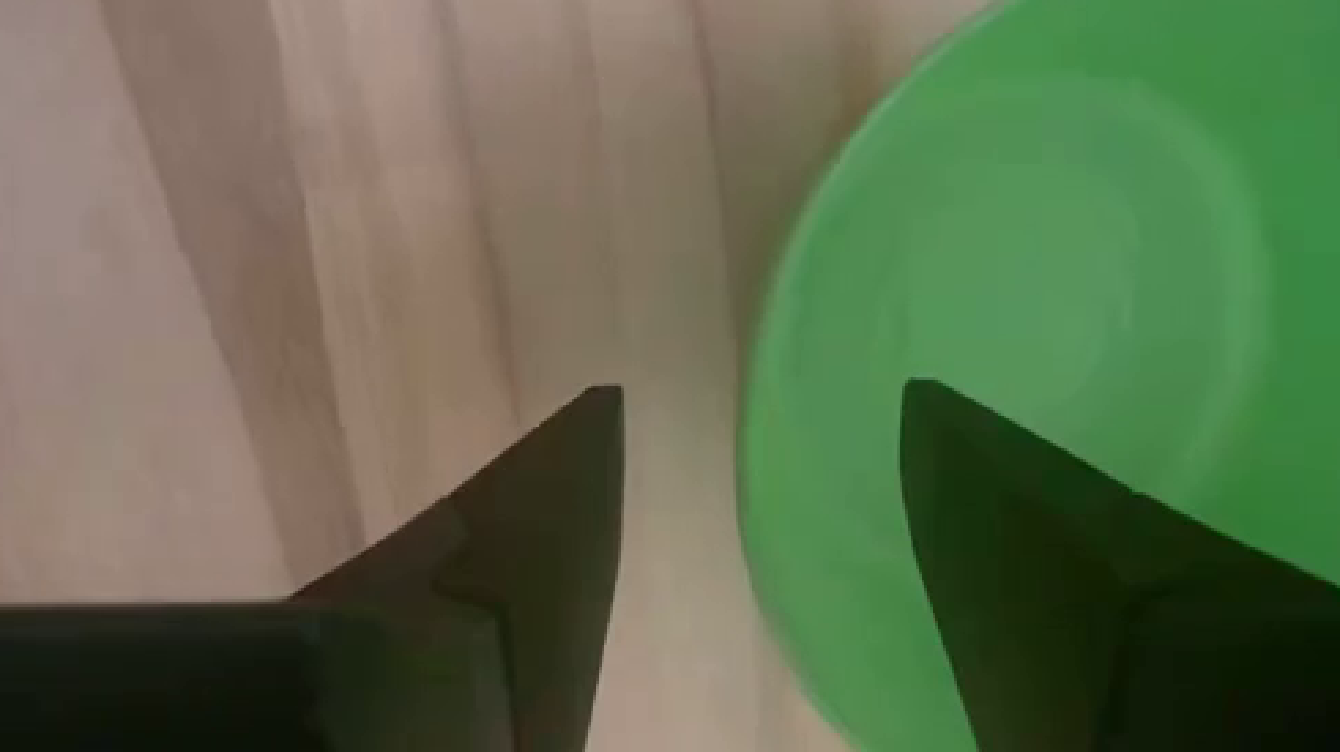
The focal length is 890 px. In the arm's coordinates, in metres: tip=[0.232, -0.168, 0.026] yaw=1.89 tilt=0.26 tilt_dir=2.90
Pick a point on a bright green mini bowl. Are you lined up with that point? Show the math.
Bright green mini bowl: at (1158, 291)
Going straight down, the gripper lands at: (718, 349)
Gap right in the picture ~ 0.077 m
Gap up in the picture ~ 0.009 m
Picture right, in the arm's axes = (cos(yaw), sin(yaw)) = (cos(1.89), sin(1.89)) = (-0.314, 0.949)
Picture up, in the arm's axes = (-sin(yaw), cos(yaw)) = (-0.949, -0.314)
Move = gap right * picture right + gap up * picture up = 0.077 * (-0.314, 0.949) + 0.009 * (-0.949, -0.314) = (-0.033, 0.070) m
Goal = tip + move = (0.232, -0.168) + (-0.033, 0.070) = (0.199, -0.098) m
Distance to move = sqrt((-0.033)**2 + 0.070**2) = 0.077 m
Lined up (within 0.02 m)? 0.077 >= 0.02, so no
